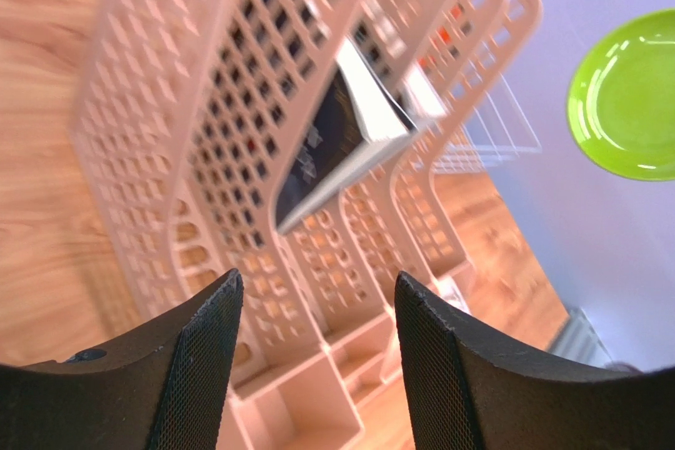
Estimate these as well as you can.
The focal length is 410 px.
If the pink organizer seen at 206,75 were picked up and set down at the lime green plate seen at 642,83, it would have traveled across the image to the right.
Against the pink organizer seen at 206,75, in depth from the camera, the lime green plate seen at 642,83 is farther.
